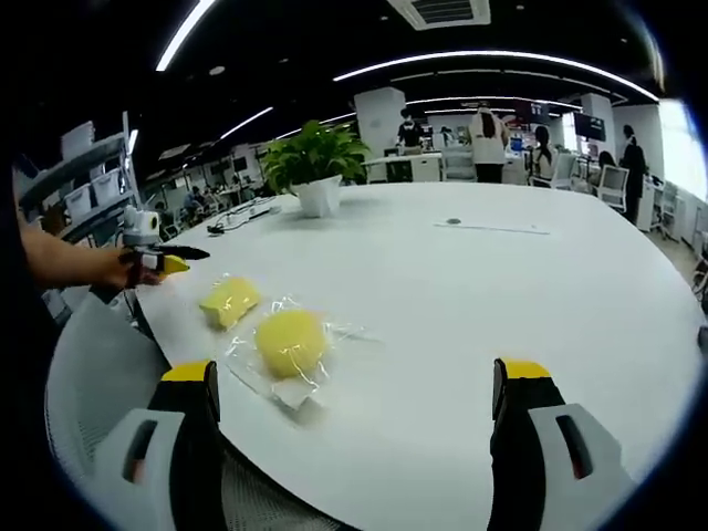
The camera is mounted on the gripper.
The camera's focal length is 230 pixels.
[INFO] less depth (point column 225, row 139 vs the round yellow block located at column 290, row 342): the round yellow block located at column 290, row 342
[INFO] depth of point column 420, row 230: 21.1 in
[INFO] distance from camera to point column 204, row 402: 2.4 in
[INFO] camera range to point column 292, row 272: 18.2 in
